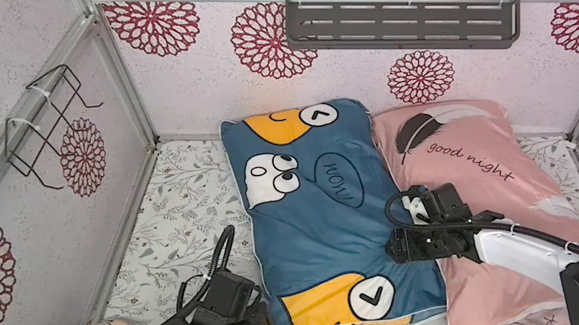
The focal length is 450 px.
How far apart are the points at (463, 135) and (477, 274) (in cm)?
35.7
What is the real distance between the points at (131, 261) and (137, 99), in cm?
43.0
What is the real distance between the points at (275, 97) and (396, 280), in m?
0.576
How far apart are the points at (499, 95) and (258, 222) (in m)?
0.707
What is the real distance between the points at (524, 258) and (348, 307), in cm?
41.1
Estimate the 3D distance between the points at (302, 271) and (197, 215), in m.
0.333
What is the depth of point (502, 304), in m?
0.826
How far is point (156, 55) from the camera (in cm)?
107.9
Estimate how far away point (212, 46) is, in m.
1.065
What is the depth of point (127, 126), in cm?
119.2
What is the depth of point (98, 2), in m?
0.961
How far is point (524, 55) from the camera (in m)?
1.097
